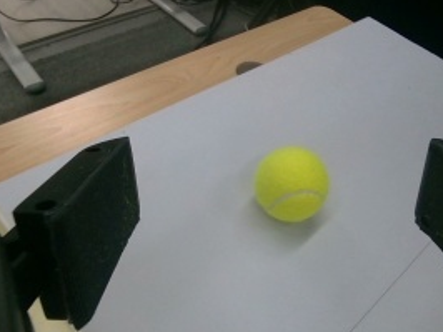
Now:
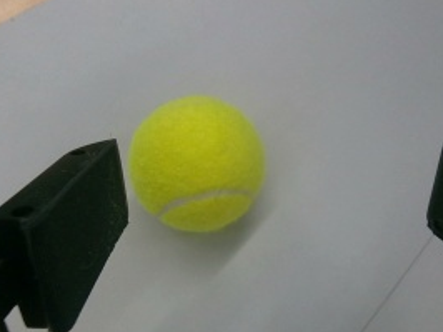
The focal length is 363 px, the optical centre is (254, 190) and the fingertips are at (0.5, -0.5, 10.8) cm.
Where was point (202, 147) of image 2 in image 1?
[302, 167]
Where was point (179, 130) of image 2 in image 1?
[290, 158]
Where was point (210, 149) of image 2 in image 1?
[306, 168]
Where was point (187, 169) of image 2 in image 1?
[294, 177]
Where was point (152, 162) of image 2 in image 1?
[274, 174]
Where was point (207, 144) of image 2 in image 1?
[305, 165]
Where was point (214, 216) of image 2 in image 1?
[302, 209]
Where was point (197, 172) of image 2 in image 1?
[299, 179]
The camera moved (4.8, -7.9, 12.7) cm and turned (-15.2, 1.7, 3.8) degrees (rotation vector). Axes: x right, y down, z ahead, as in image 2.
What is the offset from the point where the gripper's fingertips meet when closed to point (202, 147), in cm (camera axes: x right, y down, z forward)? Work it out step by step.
In image 1: (302, 167)
Lens distortion: small
Without the rotation = (302, 167) rotated by (15.2, -1.7, -3.8) degrees = (288, 64)
Shift in x = 288 - 202 = 86 px
Pixels from centre = 288 - 254 = 34 px
Depth = (focal length · move right - pixels from centre · move ahead) / shift = (363 · 4.8 - 34 · 12.7) / 86 = (1742.4 - 431.8) / 86 = 1310.6 / 86 = 15.2 cm
Right of the camera = (x - centre x) · depth / focal length = (202 - 254) · 15.2 / 363 = -2.2 cm
Down from the camera = (y - centre y) · depth / focal length = (147 - 190) · 15.2 / 363 = -1.8 cm
Offset = (right, down, depth) - fingertips = (-2.2, -1.8, 15.2) - (0.5, -0.5, 10.8) = (-2.7, -1.3, 4.4) cm
Would closing now pinch that exact spot? no
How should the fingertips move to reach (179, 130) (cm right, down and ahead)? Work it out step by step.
In image 1: (290, 158)
Lens distortion: small
Without the rotation = (290, 158) rotated by (15.2, -1.7, -3.8) degrees = (275, 54)
Shift in x = 275 - 179 = 96 px
Pixels from centre = 275 - 254 = 21 px
Depth = (focal length · move right - pixels from centre · move ahead) / shift = (363 · 4.8 - 21 · 12.7) / 96 = (1742.4 - 266.7) / 96 = 1475.7 / 96 = 15.4 cm
Right of the camera = (x - centre x) · depth / focal length = (179 - 254) · 15.4 / 363 = -3.2 cm
Down from the camera = (y - centre y) · depth / focal length = (130 - 190) · 15.4 / 363 = -2.5 cm
Offset = (right, down, depth) - fingertips = (-3.2, -2.5, 15.4) - (0.5, -0.5, 10.8) = (-3.7, -2.0, 4.6) cm
Would closing now pinch that exact spot? no
